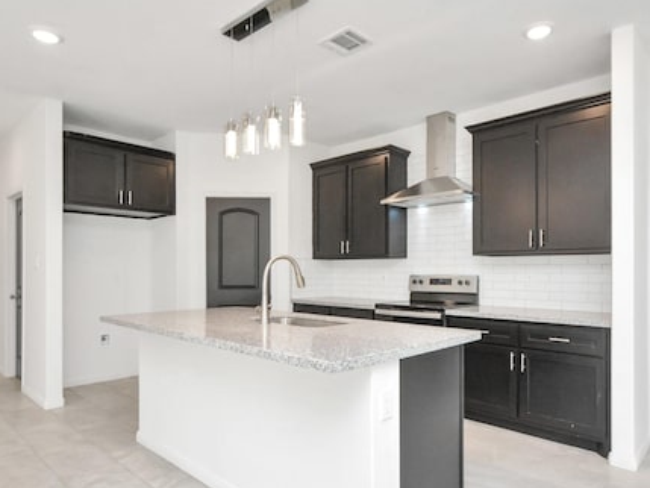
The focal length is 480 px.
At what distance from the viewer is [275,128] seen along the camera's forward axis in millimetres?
2468

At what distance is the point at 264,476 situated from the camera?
2349 mm

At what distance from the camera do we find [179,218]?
526cm

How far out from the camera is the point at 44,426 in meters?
3.82

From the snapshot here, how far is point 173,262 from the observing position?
5.25 metres

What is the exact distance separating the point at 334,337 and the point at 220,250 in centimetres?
345

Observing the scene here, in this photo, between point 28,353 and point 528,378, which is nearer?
point 528,378

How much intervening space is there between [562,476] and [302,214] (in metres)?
3.76

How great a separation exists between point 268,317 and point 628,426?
2.30 m

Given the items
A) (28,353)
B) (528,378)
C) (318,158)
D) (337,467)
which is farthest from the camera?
(318,158)

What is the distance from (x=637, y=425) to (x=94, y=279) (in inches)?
203

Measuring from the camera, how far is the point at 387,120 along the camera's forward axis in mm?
4788

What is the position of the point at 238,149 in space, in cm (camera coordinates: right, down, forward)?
(-49, -54, 282)

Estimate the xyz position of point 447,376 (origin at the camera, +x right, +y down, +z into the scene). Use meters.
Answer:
(0.62, 0.67, 2.33)

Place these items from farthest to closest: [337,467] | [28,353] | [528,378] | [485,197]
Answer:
[28,353]
[485,197]
[528,378]
[337,467]

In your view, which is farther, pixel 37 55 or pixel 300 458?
pixel 37 55

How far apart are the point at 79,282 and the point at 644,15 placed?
544 centimetres

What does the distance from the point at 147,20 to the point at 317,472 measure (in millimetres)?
2649

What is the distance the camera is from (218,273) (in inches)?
210

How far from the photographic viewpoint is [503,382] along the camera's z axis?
3419 mm

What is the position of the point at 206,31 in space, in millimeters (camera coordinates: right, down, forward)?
(-714, -1302, 3034)

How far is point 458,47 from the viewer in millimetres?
3149

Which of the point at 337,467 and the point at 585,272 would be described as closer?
the point at 337,467
